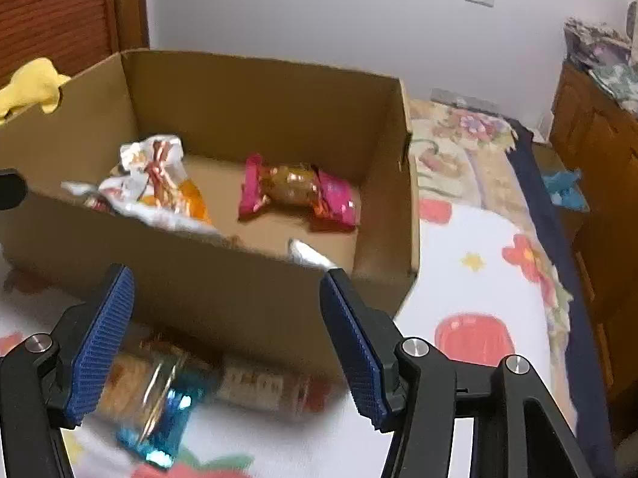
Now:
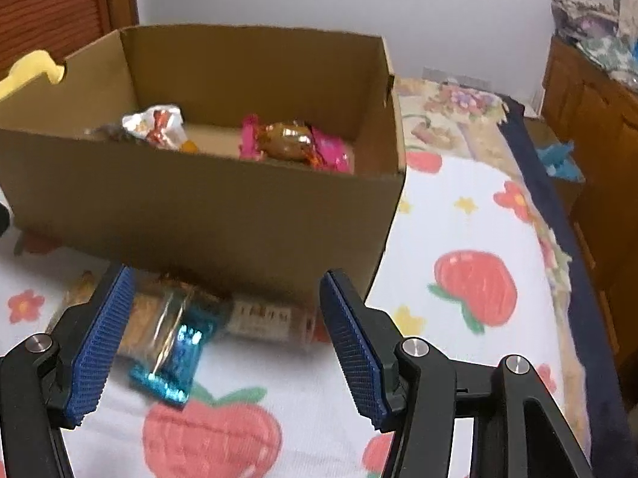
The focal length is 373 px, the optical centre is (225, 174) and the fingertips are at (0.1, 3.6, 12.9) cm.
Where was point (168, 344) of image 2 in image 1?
[155, 413]
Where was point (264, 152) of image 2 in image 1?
[266, 197]
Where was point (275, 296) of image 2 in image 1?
[269, 361]
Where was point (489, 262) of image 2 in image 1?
[491, 326]
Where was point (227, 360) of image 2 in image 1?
[216, 426]
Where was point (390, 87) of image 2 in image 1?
[406, 146]
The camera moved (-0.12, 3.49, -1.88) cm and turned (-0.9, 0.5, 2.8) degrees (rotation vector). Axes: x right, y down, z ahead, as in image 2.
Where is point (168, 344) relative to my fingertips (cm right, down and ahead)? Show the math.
In image 1: (155, 413)
Lens distortion: too large to triangulate
Depth by eye ≈ 19.3 cm
Right of the camera ≈ -3.3 cm
Down from the camera ≈ 9.6 cm
Offset = (right, down, depth) - fingertips = (-3.3, 9.6, 19.3) - (0.1, 3.6, 12.9) = (-3.4, 6.0, 6.4) cm
Would the fingertips close on that exact spot? no
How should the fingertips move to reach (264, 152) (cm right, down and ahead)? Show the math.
In image 1: (266, 197)
Lens distortion: small
Without the rotation = (266, 197) rotated by (0.9, -0.5, -2.8) degrees = (264, 189)
Shift in y = 189 - 152 = 37 px
Pixels from centre = 189 - 174 = 15 px
Depth = (focal length · move down - pixels from centre · move ahead) / shift = (373 · 3.49 - 15 · (-1.88)) / 37 = (1301.77 - (-28.2)) / 37 = 1329.97 / 37 = 35.9 cm
Right of the camera = (x - centre x) · depth / focal length = (264 - 225) · 35.9 / 373 = 3.8 cm
Down from the camera = (y - centre y) · depth / focal length = (152 - 174) · 35.9 / 373 = -2.1 cm
Offset = (right, down, depth) - fingertips = (3.8, -2.1, 35.9) - (0.1, 3.6, 12.9) = (3.7, -5.7, 23.0) cm
Would the fingertips close on that exact spot? no
